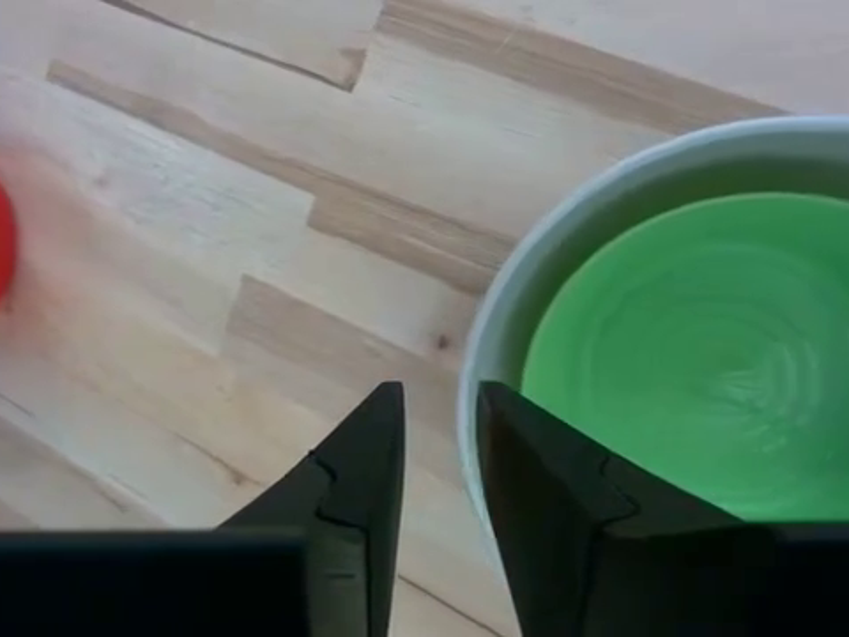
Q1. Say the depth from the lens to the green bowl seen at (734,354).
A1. It's 18.9 cm away.

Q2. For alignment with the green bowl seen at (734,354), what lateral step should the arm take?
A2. 10.2 cm to the right, more or less.

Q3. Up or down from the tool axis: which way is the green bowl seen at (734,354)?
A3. It's down.

